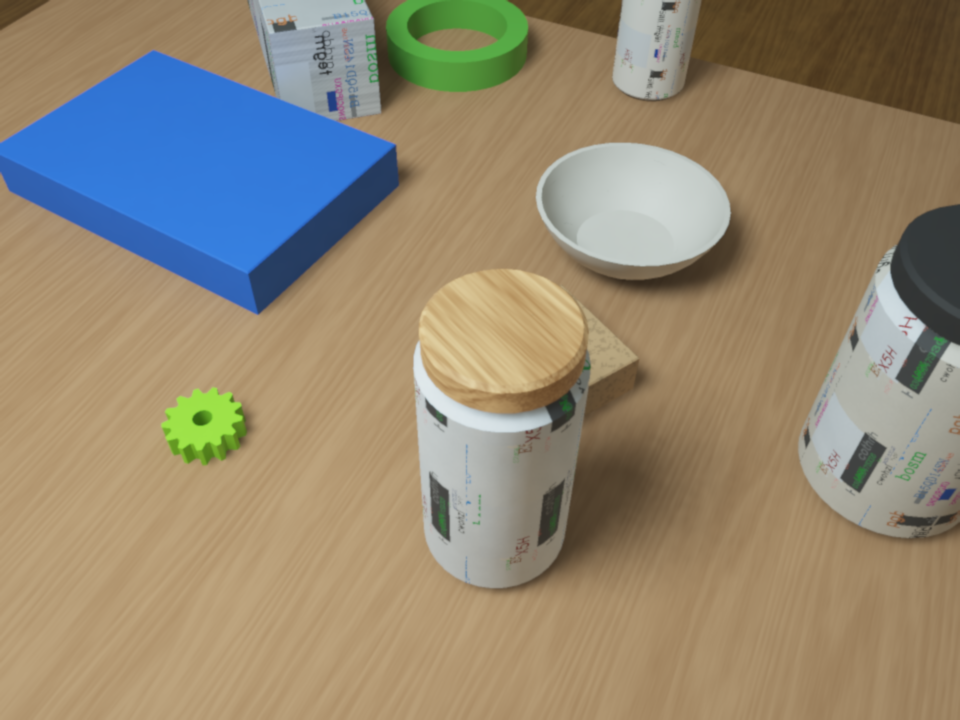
Relative to the camera, pixel x=856, y=670 sits at a depth of 38.1 cm.
The direct distance between the box located at x=202, y=176 and pixel x=635, y=155 works out to 26.6 cm.
The vector from pixel x=205, y=272 to the gear located at x=204, y=426 has a length of 10.8 cm.
From the look of it, the bowl located at x=632, y=209 is 57.2 cm from the camera.
